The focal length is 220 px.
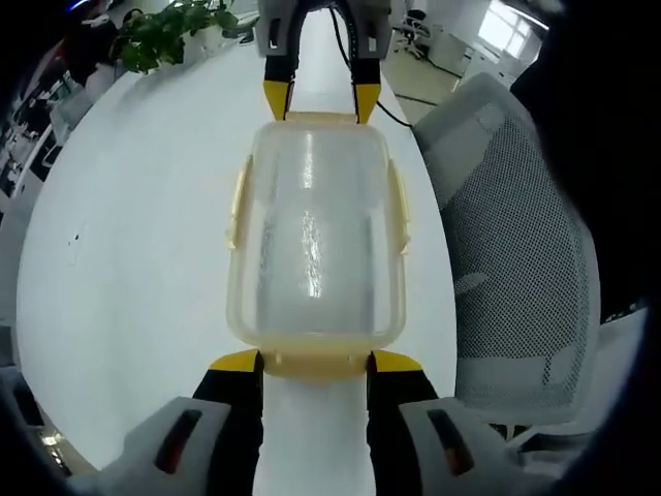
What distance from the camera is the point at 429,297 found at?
0.214 metres

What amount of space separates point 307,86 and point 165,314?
0.428 metres

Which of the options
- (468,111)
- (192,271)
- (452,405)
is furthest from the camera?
(468,111)

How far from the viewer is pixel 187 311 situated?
0.615ft

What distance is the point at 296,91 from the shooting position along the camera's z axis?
0.319m

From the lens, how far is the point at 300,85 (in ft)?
1.076

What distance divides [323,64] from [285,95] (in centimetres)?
37.8

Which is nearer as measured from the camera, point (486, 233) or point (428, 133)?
point (486, 233)

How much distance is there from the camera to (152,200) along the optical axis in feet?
0.736

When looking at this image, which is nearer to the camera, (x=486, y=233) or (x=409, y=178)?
(x=486, y=233)

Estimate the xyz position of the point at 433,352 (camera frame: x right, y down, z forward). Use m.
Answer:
(0.113, 0.109, 0.193)

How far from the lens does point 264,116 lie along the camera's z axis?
0.938 feet

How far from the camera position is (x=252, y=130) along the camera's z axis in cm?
27.3

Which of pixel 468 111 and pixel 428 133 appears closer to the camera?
pixel 468 111

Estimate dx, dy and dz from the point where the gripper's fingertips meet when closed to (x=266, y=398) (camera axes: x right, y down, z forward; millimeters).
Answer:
(-54, 91, 44)

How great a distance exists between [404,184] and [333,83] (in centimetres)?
26.8

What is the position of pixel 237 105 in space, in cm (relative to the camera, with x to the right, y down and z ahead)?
(-15.4, -24.8, 29.5)

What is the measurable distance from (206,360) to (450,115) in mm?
453

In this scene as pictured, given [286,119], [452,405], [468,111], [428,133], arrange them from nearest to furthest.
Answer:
[452,405]
[286,119]
[468,111]
[428,133]

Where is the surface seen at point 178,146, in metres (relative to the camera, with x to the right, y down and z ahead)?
(-0.233, -0.163, 0.258)

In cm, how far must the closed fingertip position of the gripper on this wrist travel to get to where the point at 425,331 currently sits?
13.5

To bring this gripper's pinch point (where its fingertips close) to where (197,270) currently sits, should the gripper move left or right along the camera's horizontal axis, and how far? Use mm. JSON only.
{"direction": "left", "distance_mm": 133}

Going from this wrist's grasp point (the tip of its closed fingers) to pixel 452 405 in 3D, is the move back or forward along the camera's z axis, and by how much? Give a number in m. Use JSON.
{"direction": "back", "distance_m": 0.072}

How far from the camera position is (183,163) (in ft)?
0.809

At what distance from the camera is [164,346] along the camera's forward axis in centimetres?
17.1

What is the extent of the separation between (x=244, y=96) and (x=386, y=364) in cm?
43.3

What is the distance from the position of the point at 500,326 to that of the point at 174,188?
0.438 metres
